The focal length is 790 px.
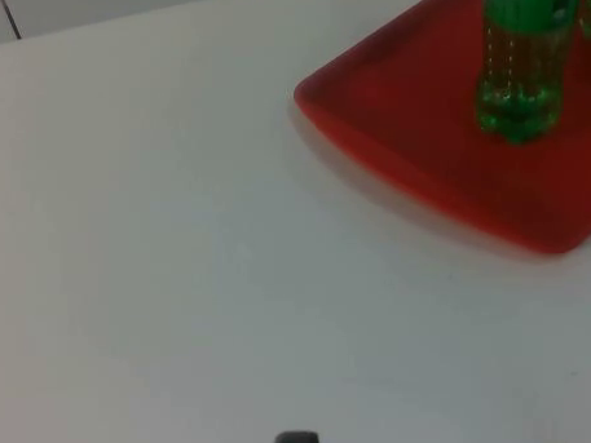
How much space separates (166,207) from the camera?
571 millimetres

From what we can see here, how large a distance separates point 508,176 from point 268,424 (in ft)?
0.811

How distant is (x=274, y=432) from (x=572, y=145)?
30.3 centimetres

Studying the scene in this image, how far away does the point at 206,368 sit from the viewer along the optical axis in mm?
471

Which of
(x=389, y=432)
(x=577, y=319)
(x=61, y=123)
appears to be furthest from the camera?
(x=61, y=123)

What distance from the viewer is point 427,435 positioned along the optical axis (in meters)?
0.425

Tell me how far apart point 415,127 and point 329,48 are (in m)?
0.130

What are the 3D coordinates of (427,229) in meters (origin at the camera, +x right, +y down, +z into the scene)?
(0.089, 0.005, 0.530)

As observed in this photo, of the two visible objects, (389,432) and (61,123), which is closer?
(389,432)

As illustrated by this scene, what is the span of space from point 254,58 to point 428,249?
0.260 meters

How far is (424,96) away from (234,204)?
17.8 cm

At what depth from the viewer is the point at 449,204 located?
514 millimetres

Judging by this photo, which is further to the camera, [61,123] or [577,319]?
[61,123]

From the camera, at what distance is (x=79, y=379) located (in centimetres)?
47.6

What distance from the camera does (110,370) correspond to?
47.8cm

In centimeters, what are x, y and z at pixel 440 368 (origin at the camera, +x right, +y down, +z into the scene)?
(8.4, 8.6, 45.4)

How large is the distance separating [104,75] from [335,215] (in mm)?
262

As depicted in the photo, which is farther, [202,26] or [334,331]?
[202,26]

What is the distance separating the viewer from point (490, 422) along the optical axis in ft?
1.399

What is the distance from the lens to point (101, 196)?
585 millimetres

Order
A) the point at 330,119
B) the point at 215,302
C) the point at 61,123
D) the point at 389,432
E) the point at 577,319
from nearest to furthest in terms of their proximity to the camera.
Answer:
1. the point at 389,432
2. the point at 577,319
3. the point at 215,302
4. the point at 330,119
5. the point at 61,123

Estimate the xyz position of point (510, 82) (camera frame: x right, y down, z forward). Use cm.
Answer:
(14.7, -9.6, 54.4)

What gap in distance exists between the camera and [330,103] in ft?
2.034
